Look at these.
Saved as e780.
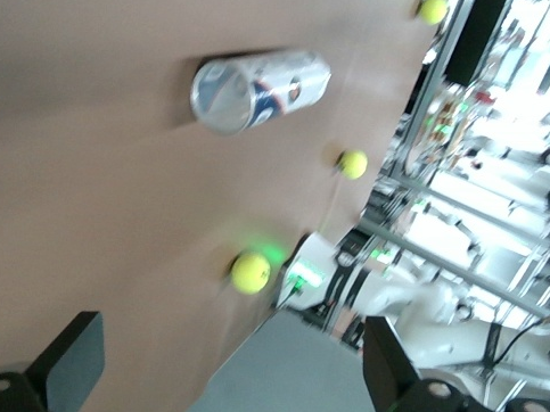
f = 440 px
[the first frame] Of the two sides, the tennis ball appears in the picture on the right.
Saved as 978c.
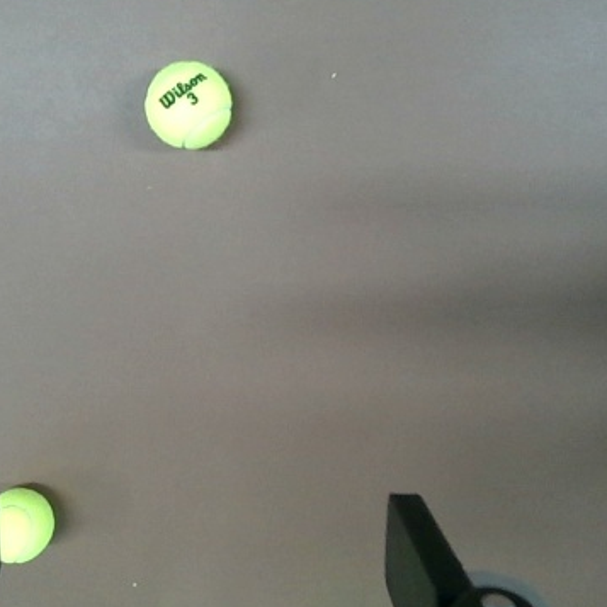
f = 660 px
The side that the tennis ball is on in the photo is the left.
